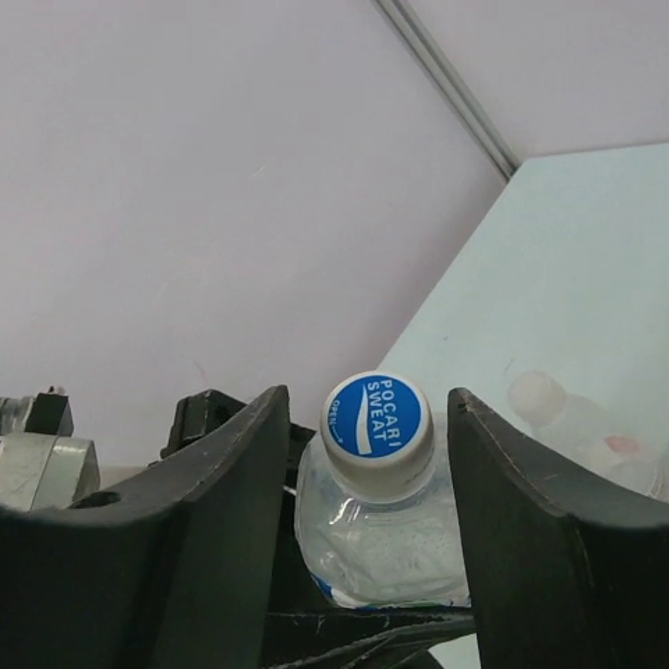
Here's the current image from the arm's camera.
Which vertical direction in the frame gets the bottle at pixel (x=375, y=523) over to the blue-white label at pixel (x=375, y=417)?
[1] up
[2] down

1

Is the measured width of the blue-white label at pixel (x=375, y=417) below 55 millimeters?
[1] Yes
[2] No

1

